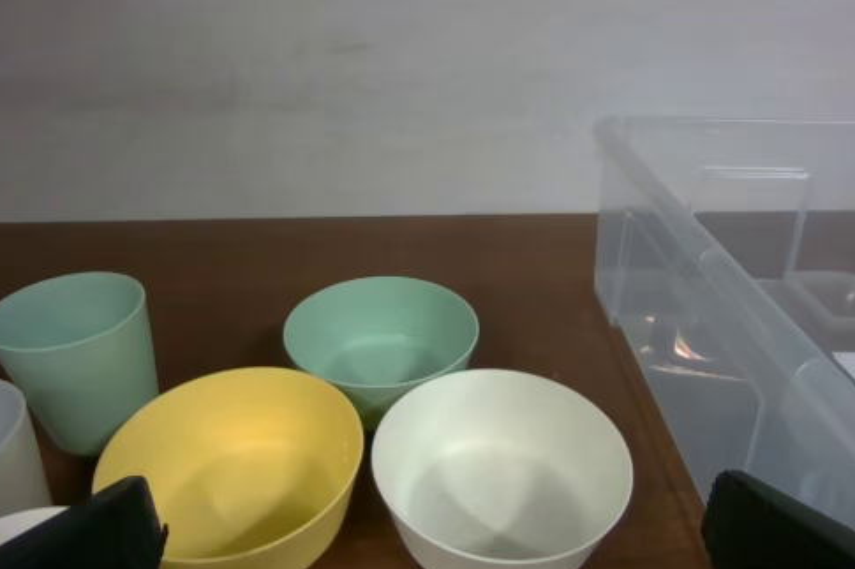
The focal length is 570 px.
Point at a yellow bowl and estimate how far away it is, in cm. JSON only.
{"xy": [244, 443], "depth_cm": 32.2}
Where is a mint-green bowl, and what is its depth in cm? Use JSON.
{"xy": [385, 330], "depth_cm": 41.6}
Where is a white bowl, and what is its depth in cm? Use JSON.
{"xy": [501, 462], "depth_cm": 31.8}
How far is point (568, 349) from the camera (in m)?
0.418
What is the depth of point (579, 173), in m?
0.610
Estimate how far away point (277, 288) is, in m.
0.492
